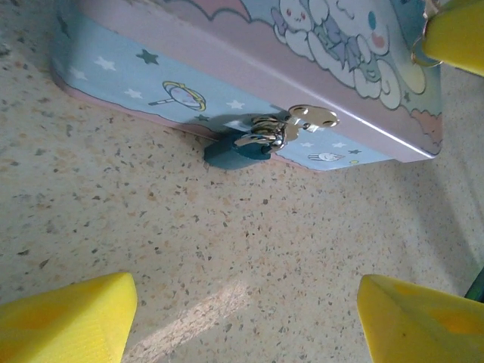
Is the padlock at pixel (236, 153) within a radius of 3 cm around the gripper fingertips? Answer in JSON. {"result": false}
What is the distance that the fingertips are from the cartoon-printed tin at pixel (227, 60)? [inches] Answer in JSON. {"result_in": 2.7}
